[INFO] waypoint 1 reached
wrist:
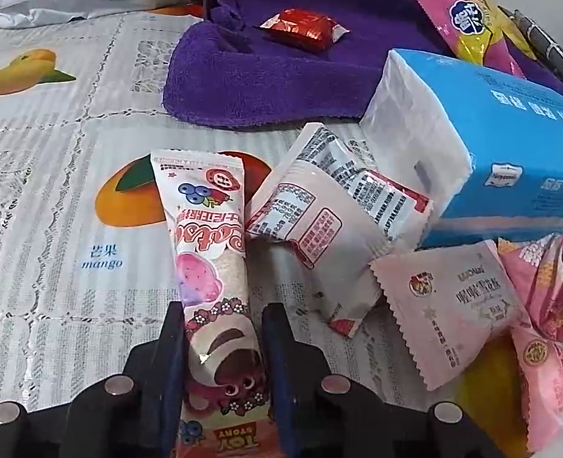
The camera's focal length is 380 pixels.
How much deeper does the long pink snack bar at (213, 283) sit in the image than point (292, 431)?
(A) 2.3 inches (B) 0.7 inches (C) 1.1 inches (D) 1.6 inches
D

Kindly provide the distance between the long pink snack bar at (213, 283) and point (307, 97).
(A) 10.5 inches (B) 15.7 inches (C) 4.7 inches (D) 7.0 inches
C

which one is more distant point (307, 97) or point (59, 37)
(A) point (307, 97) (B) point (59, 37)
B

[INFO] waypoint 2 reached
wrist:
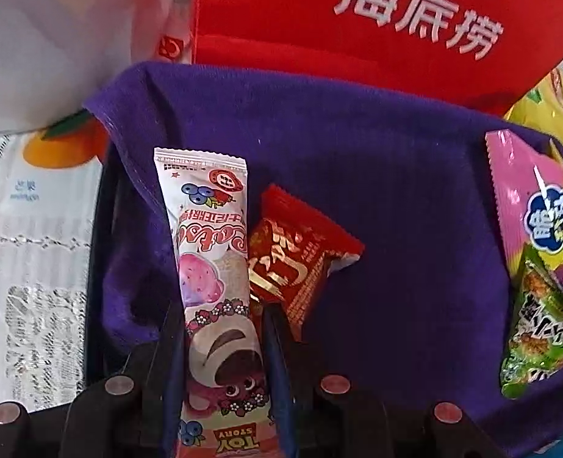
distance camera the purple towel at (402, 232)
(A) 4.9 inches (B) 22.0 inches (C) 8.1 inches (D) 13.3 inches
C

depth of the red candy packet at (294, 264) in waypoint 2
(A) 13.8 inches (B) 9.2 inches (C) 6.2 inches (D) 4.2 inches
C

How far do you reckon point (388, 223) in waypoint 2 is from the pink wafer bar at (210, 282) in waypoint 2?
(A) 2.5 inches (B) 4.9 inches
B

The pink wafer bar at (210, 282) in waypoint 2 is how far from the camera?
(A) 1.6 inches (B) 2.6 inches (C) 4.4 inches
C

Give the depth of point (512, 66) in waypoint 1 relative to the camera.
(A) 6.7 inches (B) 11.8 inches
B

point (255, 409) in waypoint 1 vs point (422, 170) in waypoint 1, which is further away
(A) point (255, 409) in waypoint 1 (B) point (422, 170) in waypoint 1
B

